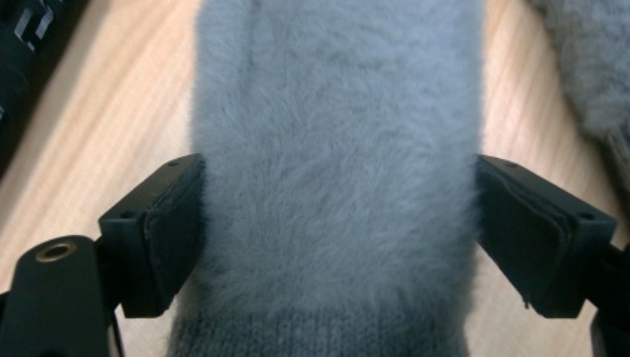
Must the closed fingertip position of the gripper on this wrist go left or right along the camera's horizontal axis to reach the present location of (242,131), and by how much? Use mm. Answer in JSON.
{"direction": "left", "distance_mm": 33}

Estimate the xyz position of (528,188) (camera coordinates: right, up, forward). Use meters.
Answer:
(0.049, -0.002, 0.073)

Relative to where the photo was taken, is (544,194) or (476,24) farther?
(476,24)

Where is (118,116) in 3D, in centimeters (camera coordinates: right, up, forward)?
(-7.5, 2.4, 12.2)

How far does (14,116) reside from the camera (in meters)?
0.11

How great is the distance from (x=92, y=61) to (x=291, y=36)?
8.0 cm

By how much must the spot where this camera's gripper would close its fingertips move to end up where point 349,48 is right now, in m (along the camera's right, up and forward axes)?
(0.002, 0.048, 0.001)

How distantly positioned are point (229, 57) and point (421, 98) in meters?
0.07

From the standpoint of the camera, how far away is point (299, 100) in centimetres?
10.7

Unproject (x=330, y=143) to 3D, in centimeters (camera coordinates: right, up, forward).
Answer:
(0.5, 1.1, 10.2)

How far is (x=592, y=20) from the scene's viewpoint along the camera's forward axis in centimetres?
11.2

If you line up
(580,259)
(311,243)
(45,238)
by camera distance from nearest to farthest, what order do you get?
(580,259) → (311,243) → (45,238)

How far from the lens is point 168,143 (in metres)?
0.12

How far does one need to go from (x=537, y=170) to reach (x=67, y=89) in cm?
17.9

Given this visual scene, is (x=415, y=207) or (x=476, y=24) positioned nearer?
(x=415, y=207)

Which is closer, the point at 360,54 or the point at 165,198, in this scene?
the point at 165,198

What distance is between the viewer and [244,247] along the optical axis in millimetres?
94

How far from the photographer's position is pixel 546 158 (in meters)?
0.12

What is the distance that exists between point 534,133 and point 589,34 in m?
0.04

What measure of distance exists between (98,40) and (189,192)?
89 mm

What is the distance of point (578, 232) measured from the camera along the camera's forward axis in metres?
0.06

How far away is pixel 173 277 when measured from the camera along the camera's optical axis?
0.07m

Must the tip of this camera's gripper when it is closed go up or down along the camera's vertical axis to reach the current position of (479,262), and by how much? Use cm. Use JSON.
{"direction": "down", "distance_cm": 2.4}

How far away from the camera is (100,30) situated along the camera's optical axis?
0.13 m

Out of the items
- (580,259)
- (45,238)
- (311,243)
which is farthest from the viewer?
(45,238)

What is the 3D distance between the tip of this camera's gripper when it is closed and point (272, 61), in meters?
0.05

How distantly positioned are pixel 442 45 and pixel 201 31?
0.09m
